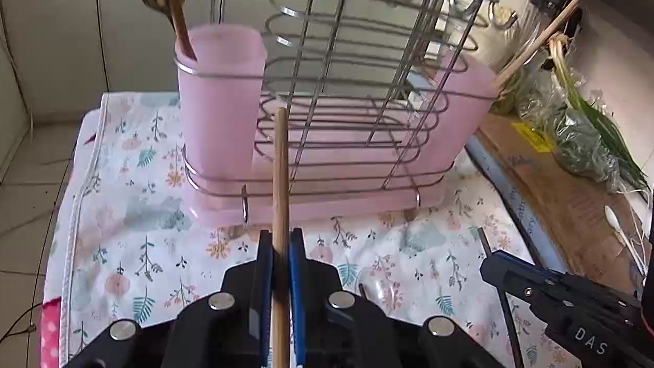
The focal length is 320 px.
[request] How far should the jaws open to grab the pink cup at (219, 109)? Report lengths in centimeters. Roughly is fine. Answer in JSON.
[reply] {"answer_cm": 6}
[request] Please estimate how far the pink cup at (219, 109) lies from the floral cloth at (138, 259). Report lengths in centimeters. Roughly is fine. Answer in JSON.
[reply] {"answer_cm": 15}
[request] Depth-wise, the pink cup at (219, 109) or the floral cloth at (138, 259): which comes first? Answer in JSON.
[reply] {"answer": "pink cup"}
